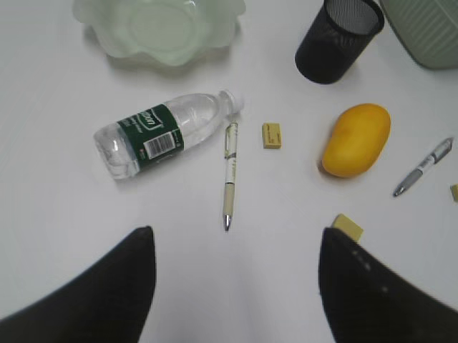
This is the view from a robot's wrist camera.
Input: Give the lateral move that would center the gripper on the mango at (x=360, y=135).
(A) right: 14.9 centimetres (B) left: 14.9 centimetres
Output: (A)
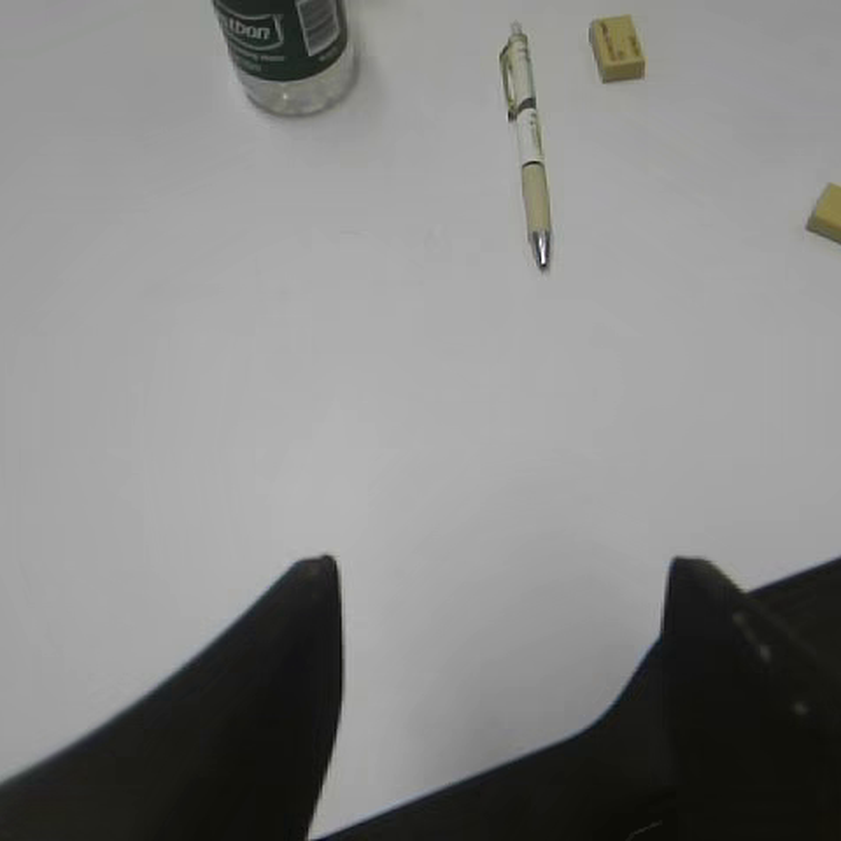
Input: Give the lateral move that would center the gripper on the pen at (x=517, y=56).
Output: Right: 1.4 centimetres.
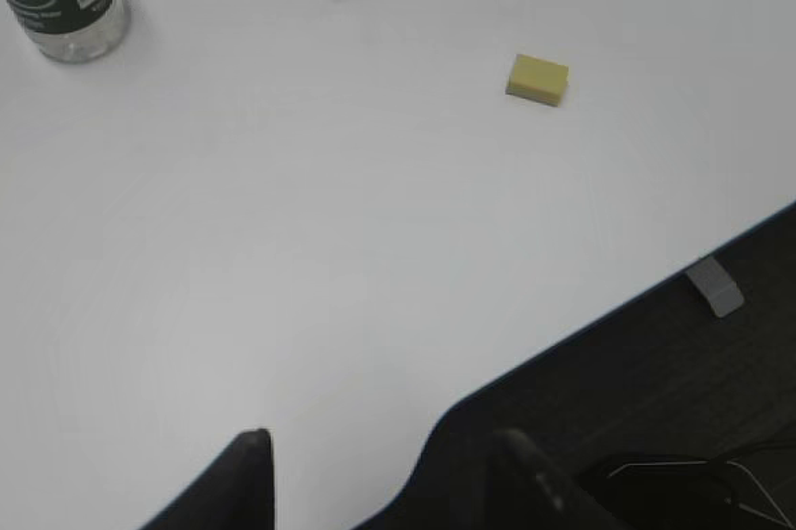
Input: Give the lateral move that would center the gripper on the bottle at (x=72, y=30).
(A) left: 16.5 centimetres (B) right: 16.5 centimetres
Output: (A)
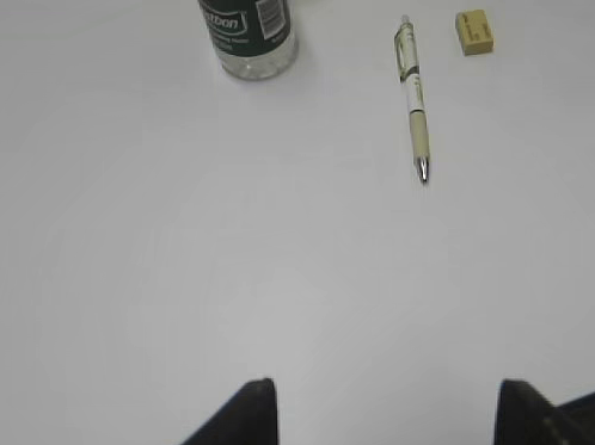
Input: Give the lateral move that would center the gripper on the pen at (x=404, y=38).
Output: Right: 1.9 centimetres.
